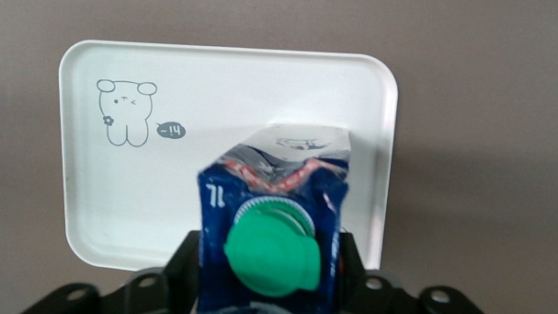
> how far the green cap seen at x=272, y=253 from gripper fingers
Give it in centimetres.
4.3 centimetres, roughly.
